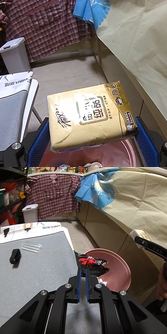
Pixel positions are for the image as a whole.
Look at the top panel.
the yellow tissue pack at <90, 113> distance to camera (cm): 10.6
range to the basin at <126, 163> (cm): 26.7
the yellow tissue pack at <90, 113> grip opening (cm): 6.9
